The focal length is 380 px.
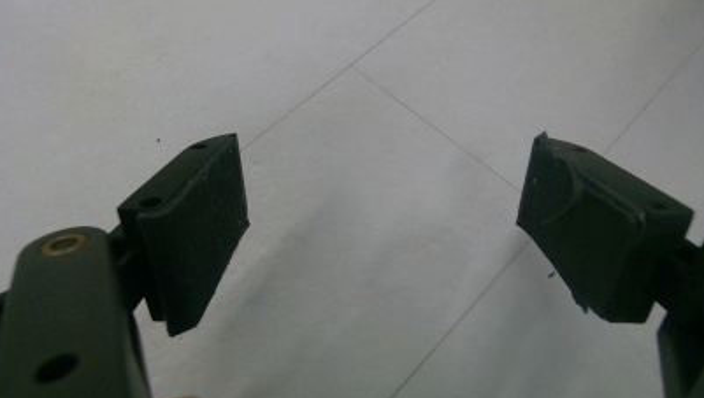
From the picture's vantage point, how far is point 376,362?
10.8cm

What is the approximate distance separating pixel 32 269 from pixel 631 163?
16.3cm

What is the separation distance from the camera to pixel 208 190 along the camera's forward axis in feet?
0.278

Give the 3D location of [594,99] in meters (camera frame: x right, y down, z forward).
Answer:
(0.090, -0.037, 0.139)

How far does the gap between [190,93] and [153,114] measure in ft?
0.054

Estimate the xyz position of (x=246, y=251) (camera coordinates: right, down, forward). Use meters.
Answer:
(-0.034, 0.017, 0.124)

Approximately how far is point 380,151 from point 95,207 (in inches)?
4.04

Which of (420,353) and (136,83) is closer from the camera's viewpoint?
(420,353)

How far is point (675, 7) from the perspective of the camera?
0.154m

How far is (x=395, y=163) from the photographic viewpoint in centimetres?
13.4

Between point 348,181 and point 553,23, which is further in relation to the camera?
point 553,23

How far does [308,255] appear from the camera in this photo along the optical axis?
0.122m

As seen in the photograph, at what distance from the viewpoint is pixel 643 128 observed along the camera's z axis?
0.132 meters

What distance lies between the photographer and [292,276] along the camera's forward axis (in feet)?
0.393

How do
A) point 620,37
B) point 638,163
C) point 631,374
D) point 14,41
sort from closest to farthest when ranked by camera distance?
point 631,374 < point 638,163 < point 620,37 < point 14,41

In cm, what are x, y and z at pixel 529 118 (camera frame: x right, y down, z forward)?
(6.5, -3.0, 13.7)

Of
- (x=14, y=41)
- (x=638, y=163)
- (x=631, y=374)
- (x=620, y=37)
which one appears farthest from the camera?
(x=14, y=41)

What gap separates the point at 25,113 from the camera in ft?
0.510

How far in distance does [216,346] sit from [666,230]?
112mm

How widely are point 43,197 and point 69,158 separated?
1.7 cm

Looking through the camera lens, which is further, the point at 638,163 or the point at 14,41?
the point at 14,41

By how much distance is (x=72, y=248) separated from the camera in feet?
0.222

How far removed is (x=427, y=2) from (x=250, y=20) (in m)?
0.079
